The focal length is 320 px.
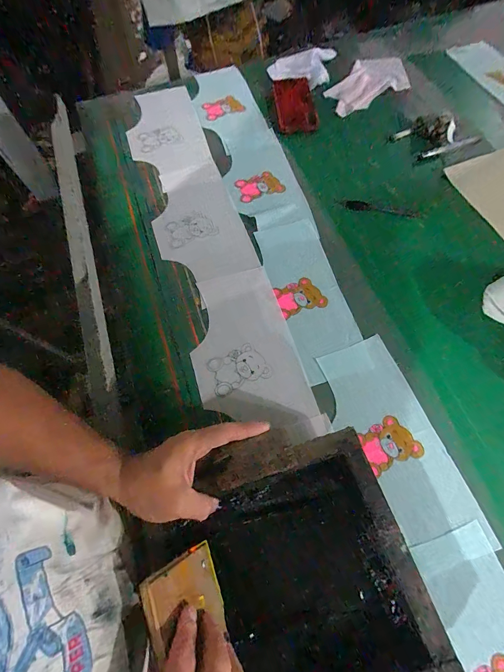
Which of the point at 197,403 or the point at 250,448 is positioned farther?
the point at 197,403

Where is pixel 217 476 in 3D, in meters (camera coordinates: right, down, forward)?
(-0.038, 0.154, 0.356)

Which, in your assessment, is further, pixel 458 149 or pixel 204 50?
pixel 204 50

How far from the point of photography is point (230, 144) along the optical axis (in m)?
0.68

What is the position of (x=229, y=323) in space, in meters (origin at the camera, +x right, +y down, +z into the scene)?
(-0.035, -0.020, 0.508)

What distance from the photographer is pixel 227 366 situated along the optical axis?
18.90 inches

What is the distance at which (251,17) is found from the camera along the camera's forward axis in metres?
1.47

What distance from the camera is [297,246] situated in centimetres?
55.8

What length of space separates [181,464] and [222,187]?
1.660 ft

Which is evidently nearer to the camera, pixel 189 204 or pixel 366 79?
pixel 189 204

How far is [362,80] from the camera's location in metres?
0.74

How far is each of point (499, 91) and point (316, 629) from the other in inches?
45.80

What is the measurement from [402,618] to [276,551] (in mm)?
133

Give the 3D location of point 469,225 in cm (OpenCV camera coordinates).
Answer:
(39.5, -20.1, 58.8)

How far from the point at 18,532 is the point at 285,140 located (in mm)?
745

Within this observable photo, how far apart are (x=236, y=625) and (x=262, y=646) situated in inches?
1.23

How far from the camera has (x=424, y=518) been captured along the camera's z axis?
398mm

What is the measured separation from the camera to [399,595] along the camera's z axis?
0.32 m

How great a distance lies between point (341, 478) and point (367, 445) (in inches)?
2.99

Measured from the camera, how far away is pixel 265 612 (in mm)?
343

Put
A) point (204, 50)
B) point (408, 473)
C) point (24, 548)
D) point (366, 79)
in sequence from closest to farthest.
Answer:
point (24, 548)
point (408, 473)
point (366, 79)
point (204, 50)

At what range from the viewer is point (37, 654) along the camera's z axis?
219 mm

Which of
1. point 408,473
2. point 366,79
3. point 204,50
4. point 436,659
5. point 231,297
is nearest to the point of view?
point 436,659
